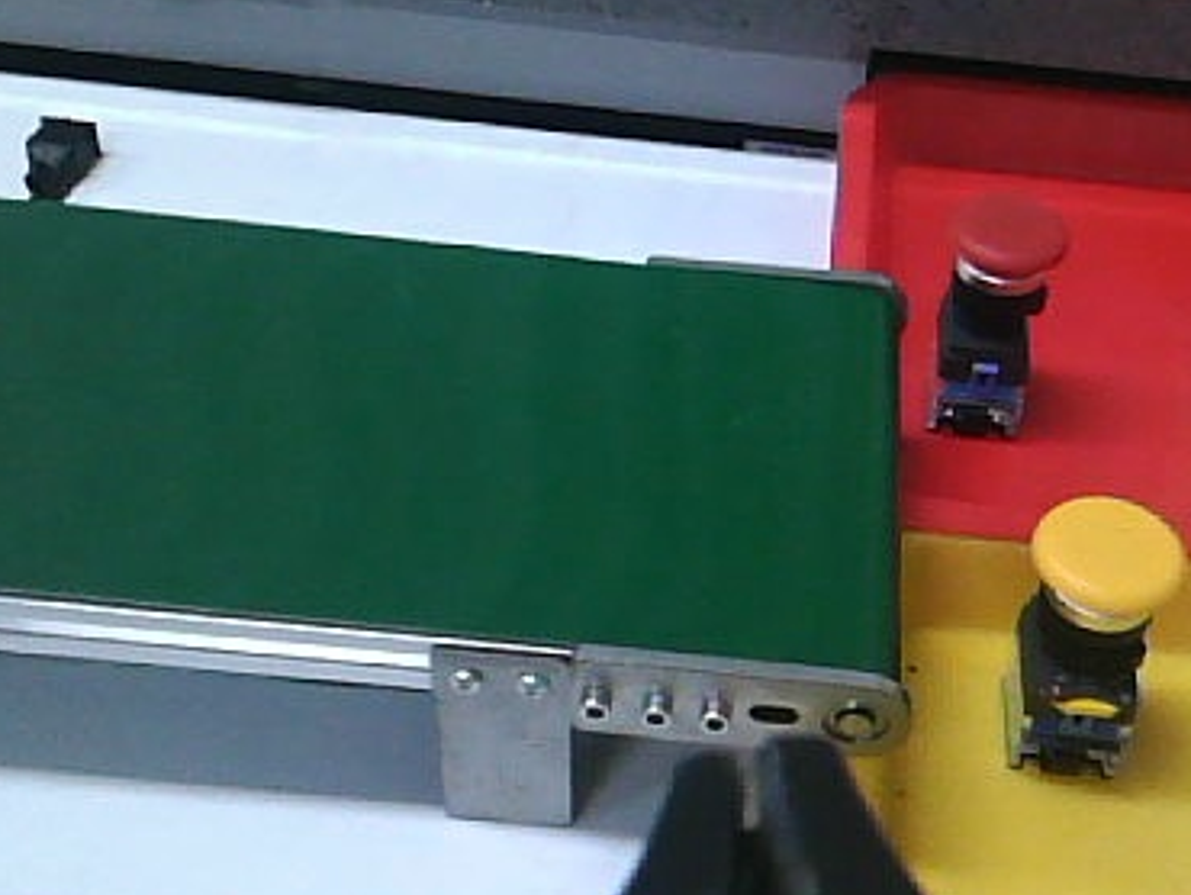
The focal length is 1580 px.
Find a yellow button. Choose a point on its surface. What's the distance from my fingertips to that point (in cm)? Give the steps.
Where the fingertips would meet: pixel (784, 873), depth: about 11.7 cm
Yellow button: pixel (1108, 555), depth: about 39.2 cm
Forward = object depth - fingertip depth = 39.2 - 11.7 = 27.5 cm
Right of the fingertips: about 8.7 cm
Down from the fingertips: about -0.3 cm
Distance = sqrt(forward^2 + right^2 + down^2) = sqrt(27.5^2 + 8.7^2 + (-0.3)^2) = 28.8 cm
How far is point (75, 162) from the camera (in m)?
0.61
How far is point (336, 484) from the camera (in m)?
0.40
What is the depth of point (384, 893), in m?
0.40
